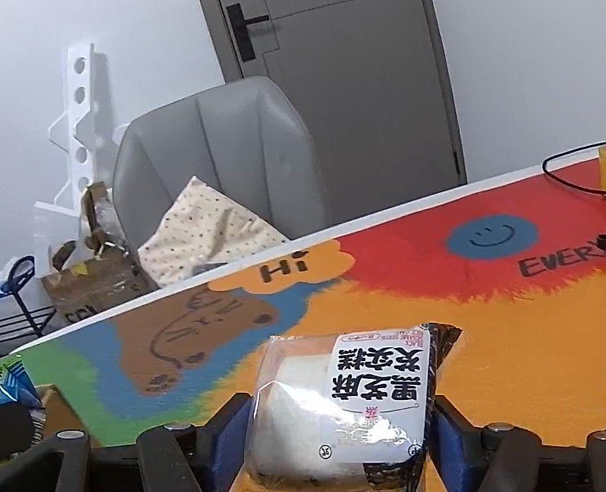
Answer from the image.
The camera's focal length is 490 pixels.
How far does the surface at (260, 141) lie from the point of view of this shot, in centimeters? 110.7cm
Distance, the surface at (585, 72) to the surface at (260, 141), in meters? 0.815m
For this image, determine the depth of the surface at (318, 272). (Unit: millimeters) 512mm
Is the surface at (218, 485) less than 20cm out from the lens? yep
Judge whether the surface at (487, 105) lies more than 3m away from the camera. nope
